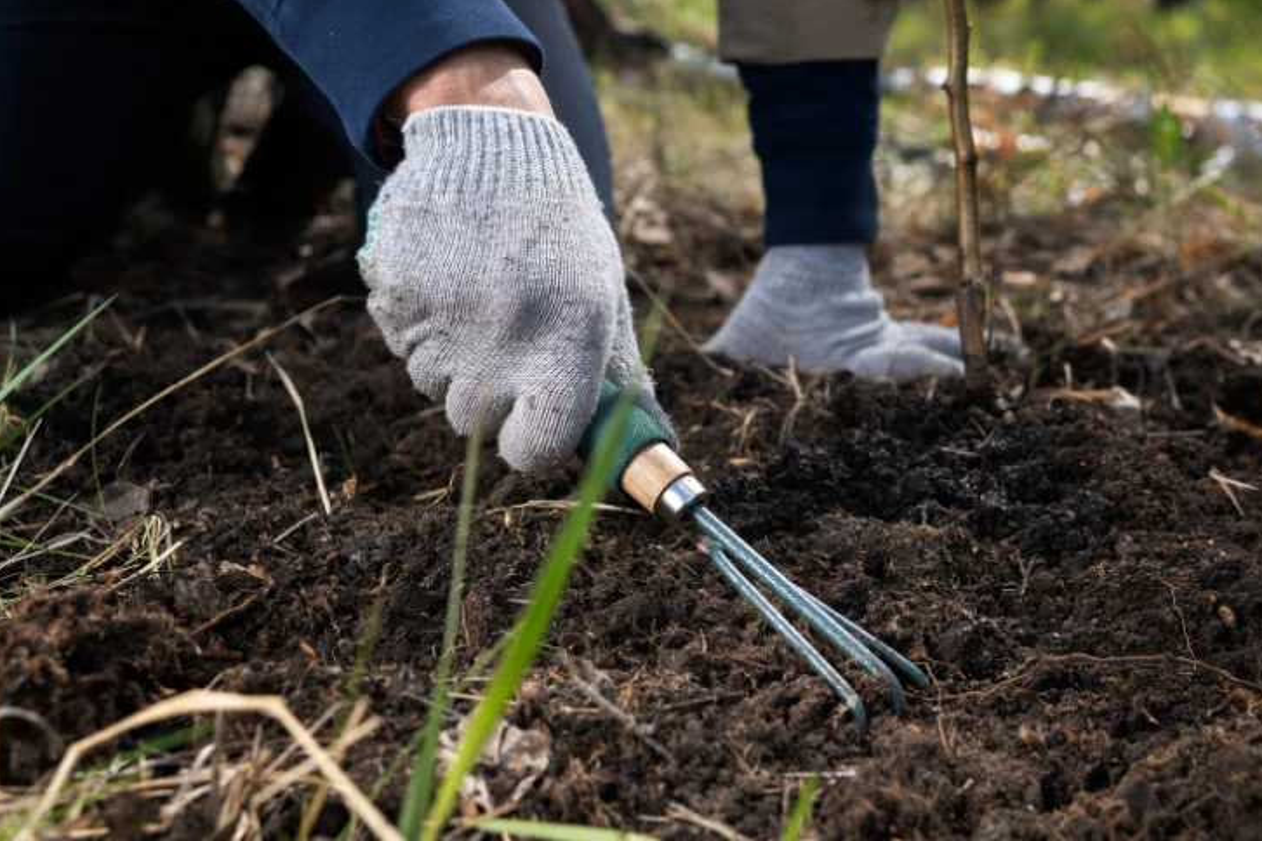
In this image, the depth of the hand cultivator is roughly 28.6 in.
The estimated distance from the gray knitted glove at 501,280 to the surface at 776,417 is 9.4 in.
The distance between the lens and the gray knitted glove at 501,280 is 28.9 in.
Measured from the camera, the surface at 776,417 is 36.9 in away.
